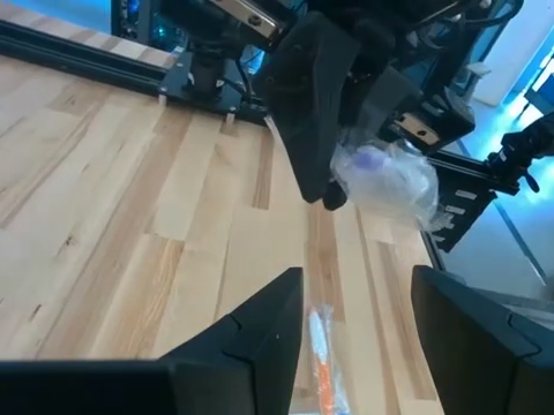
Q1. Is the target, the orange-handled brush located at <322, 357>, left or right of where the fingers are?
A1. left

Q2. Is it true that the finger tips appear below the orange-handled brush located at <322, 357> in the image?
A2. no

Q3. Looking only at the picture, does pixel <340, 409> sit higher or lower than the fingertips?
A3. lower

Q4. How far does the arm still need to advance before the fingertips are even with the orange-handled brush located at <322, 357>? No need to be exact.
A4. approx. 19 cm

